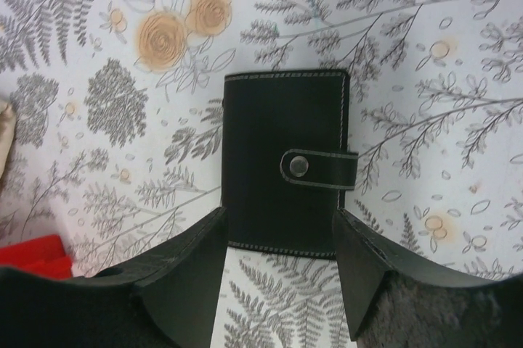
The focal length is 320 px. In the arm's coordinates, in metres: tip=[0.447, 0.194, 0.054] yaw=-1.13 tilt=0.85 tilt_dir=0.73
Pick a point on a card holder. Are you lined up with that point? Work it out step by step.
Card holder: at (288, 163)
Spot straight below the gripper: (296, 206)
Error right in the image ≈ -0.003 m
Error up in the image ≈ 0.025 m
Image right, in the arm's axes = (cos(yaw), sin(yaw)) = (cos(-1.13), sin(-1.13)) = (0.427, -0.904)
Image up, in the arm's axes = (-sin(yaw), cos(yaw)) = (0.904, 0.427)
Move = error right · image right + error up · image up = -0.003 · (0.427, -0.904) + 0.025 · (0.904, 0.427) = (0.021, 0.013) m
New position = tip + move = (0.447, 0.194) + (0.021, 0.013) = (0.468, 0.207) m
Length of the move = √(0.021² + 0.013²) = 0.025 m
Lined up (within 0.02 m)? 0.025 ≥ 0.02, so no
